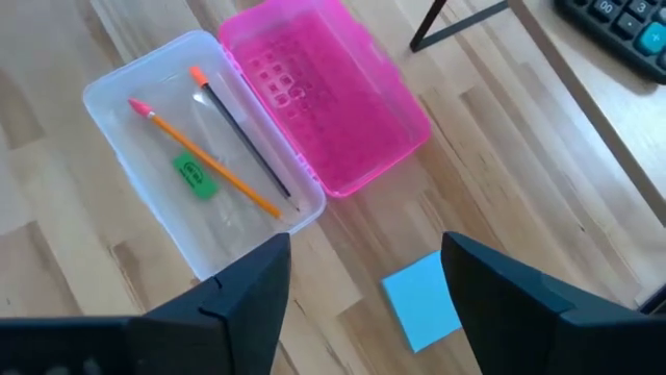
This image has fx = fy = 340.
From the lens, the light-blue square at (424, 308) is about 34.4cm away.
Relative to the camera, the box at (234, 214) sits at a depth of 33.1cm.
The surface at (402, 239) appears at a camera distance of 35.7cm.
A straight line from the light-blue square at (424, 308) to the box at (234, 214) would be 21.5cm long.
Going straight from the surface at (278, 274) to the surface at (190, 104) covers 31.1cm.
